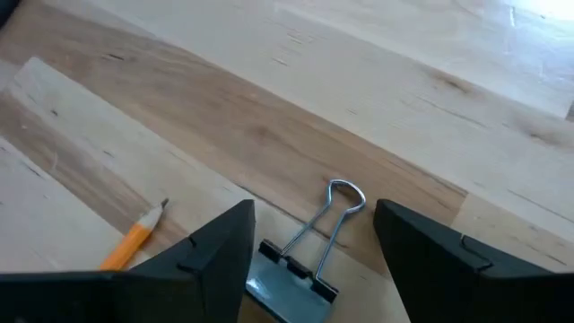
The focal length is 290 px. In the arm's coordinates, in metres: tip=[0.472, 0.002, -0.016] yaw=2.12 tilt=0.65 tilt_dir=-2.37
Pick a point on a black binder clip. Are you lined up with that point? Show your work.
Black binder clip: pixel (290, 289)
Where the gripper would land, going straight down: (319, 211)
Offset right in the picture: about -0.009 m
Offset up in the picture: about -0.026 m
Picture right, in the arm's axes = (cos(yaw), sin(yaw)) = (cos(2.12), sin(2.12)) = (-0.522, 0.853)
Picture up, in the arm's axes = (-sin(yaw), cos(yaw)) = (-0.853, -0.522)
Move = offset right * picture right + offset up * picture up = -0.009 * (-0.522, 0.853) + (-0.026) * (-0.853, -0.522) = (0.027, 0.006) m
Goal = tip + move = (0.472, 0.002) + (0.027, 0.006) = (0.499, 0.008) m
Length of the move = sqrt(0.027^2 + 0.006^2) = 0.028 m
Lined up (within 0.02 m)? 0.028 >= 0.02, so no
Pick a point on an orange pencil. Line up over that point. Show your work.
Orange pencil: pixel (135, 237)
Where the gripper would land, going straight down: (319, 211)
Offset right in the picture: about -0.065 m
Offset up in the picture: about -0.009 m
Picture right, in the arm's axes = (cos(yaw), sin(yaw)) = (cos(2.12), sin(2.12)) = (-0.522, 0.853)
Picture up, in the arm's axes = (-sin(yaw), cos(yaw)) = (-0.853, -0.522)
Move = offset right * picture right + offset up * picture up = -0.065 * (-0.522, 0.853) + (-0.009) * (-0.853, -0.522) = (0.042, -0.051) m
Goal = tip + move = (0.472, 0.002) + (0.042, -0.051) = (0.514, -0.049) m
Length of the move = sqrt(0.042^2 + (-0.051)^2) = 0.066 m
Lined up to begin with (within 0.02 m)? 0.066 >= 0.02, so no
